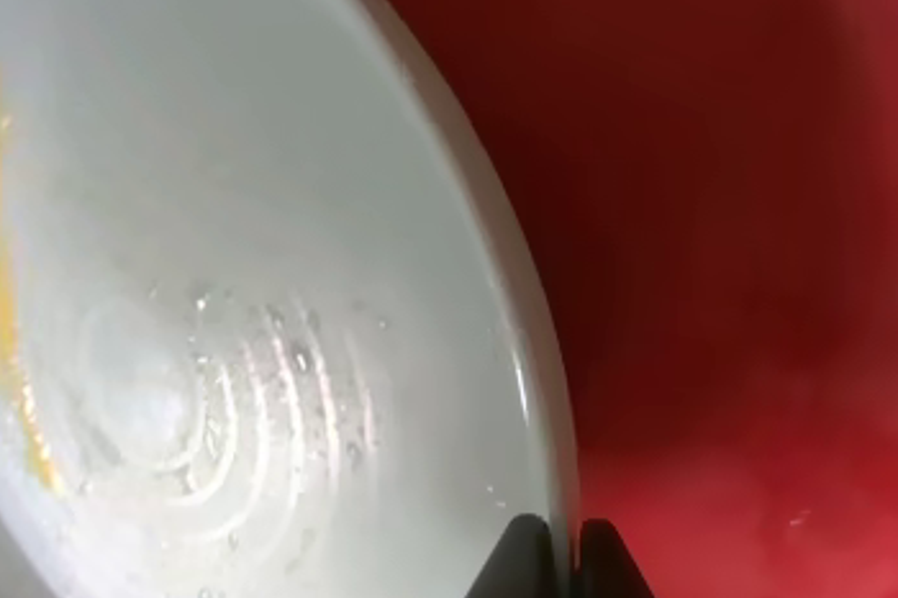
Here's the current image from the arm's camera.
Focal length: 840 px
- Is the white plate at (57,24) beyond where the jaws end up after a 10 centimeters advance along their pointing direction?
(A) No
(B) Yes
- (A) No
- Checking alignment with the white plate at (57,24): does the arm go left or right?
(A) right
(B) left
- (B) left
